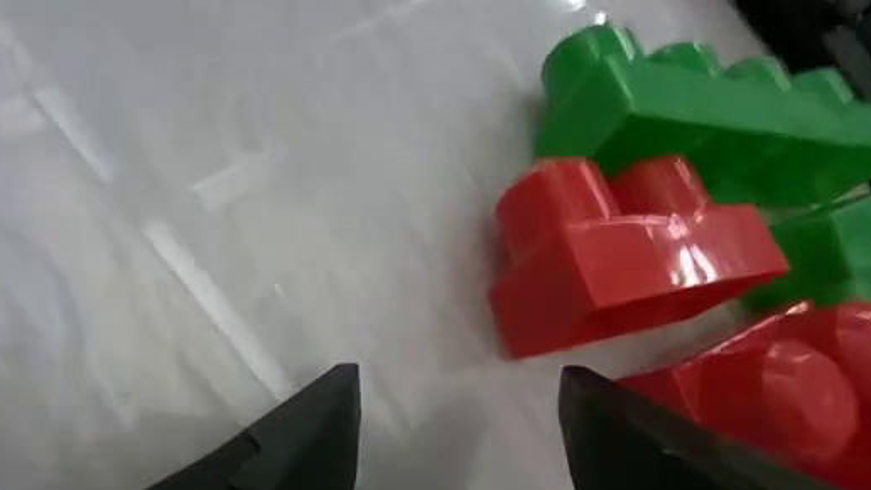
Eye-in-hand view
Query: Say the move that gets the fingers lined up with the red block at (633, 254).
(A) left 3.7 centimeters; up 2.5 centimeters
(B) right 3.7 centimeters; up 2.5 centimeters
(C) left 3.7 centimeters; down 2.5 centimeters
(D) right 3.7 centimeters; down 2.5 centimeters
Result: (B)
Query: In this picture, how far from the camera is the red block at (633, 254)?
(A) 11.5 centimeters
(B) 21.1 centimeters
Result: (A)
Query: My fingers need to get to the green block at (775, 132). Left or right, up or down, forward or back, by how much each?
(A) left 9.3 centimeters; down 4.7 centimeters; forward 6.4 centimeters
(B) right 9.3 centimeters; up 4.7 centimeters; forward 6.4 centimeters
(C) left 9.3 centimeters; up 4.7 centimeters; forward 6.4 centimeters
(D) right 9.3 centimeters; down 4.7 centimeters; forward 6.4 centimeters
Result: (B)
